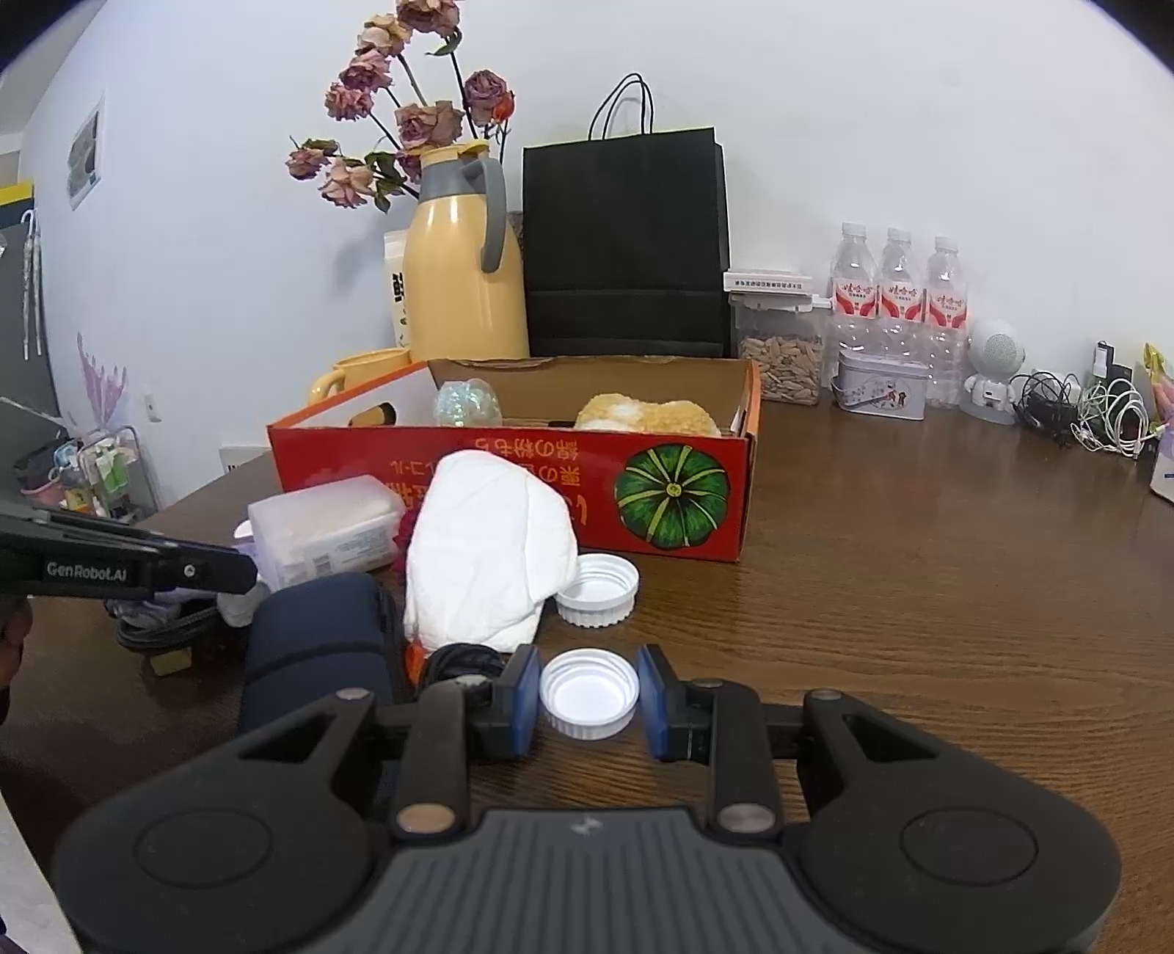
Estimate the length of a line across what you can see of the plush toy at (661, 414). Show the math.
Actual span ≈ 9.0 cm
Edge pixels: (581, 410), (711, 418)
Span in the image = √((711 − 581)² + (418 − 410)²) = 130 px
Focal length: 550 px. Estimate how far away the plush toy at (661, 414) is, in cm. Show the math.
Depth = focal length × actual span / span in the image = 550 × 9.0 / 130 = 38.1 cm
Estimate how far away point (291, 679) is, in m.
0.174
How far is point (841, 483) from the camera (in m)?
0.383
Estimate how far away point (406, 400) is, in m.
0.495
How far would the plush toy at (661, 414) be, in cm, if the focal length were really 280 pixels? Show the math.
Depth = focal length × actual span / span in the image = 280 × 9.0 / 130 = 19.4 cm
